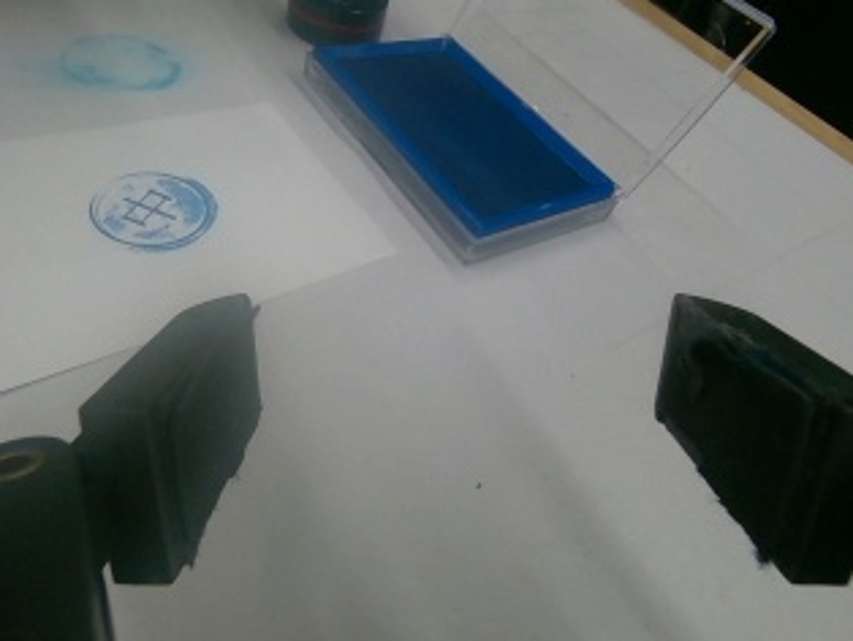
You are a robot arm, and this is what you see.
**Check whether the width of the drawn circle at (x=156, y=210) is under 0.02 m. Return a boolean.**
false

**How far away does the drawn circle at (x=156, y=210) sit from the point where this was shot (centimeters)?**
The camera is 20.8 cm from the drawn circle at (x=156, y=210).

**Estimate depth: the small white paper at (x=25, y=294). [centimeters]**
17.4 cm.

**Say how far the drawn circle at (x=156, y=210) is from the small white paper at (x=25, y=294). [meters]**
The distance is about 0.052 m.

